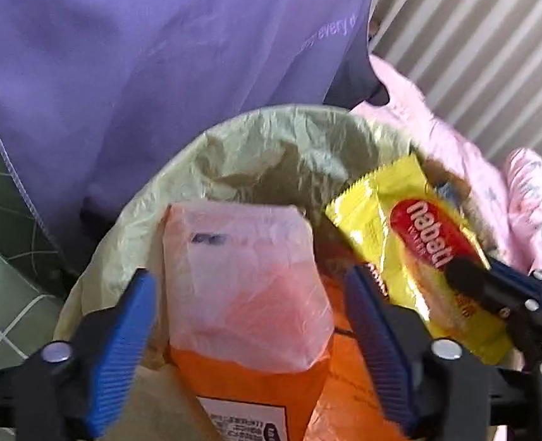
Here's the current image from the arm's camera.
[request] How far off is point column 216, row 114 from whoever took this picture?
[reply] 11.7 in from the camera.
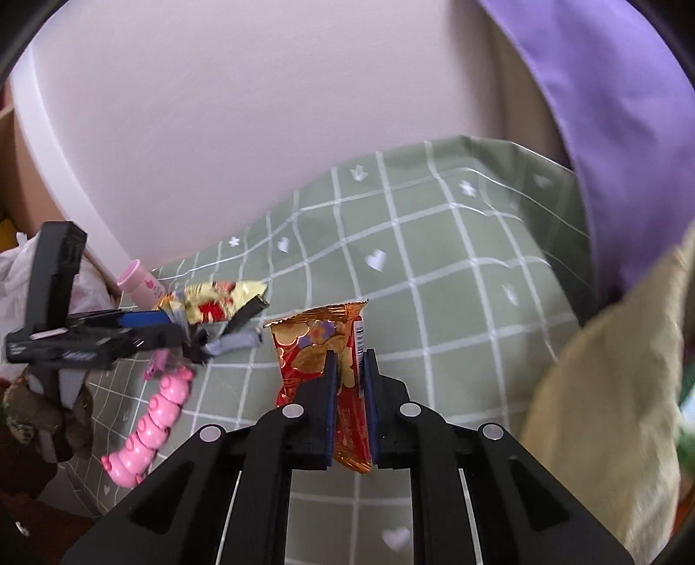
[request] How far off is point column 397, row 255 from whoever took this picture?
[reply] 7.7 in from the camera.
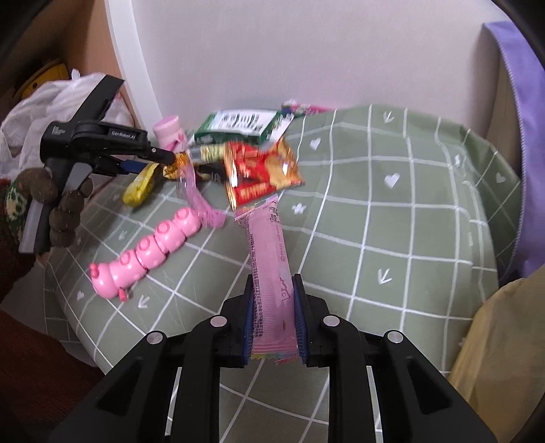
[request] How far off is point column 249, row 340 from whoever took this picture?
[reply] 2.9 in from the camera.
